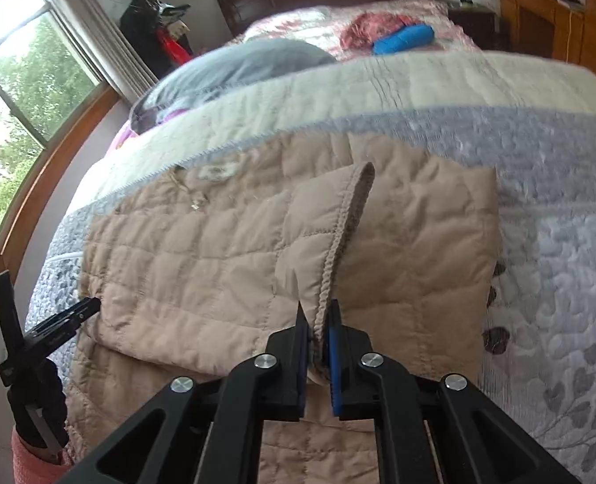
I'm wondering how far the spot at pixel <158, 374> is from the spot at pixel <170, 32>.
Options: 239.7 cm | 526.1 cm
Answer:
239.7 cm
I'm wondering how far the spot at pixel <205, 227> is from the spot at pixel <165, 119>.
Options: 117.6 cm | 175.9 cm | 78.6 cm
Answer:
78.6 cm
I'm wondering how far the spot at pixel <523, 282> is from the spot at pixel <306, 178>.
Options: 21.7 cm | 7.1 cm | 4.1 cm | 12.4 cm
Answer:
21.7 cm
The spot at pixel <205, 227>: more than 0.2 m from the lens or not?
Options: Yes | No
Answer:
Yes
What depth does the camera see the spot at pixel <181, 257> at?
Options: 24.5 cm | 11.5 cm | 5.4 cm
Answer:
24.5 cm
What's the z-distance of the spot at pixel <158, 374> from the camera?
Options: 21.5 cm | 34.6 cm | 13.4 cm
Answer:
21.5 cm
